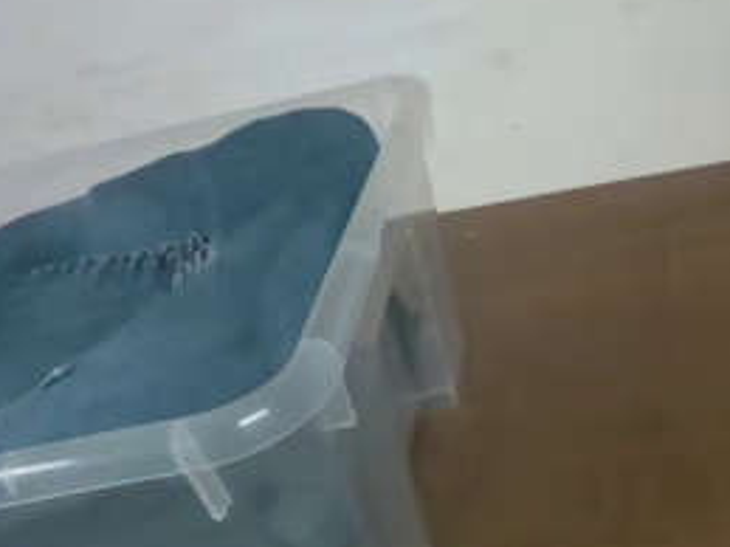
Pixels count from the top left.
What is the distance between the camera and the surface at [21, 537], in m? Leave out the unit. 0.250
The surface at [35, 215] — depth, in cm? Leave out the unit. 46.8
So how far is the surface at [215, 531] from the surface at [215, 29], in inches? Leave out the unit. 17.3
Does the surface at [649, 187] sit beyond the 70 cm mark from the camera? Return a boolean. False
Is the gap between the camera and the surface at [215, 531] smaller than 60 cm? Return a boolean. True
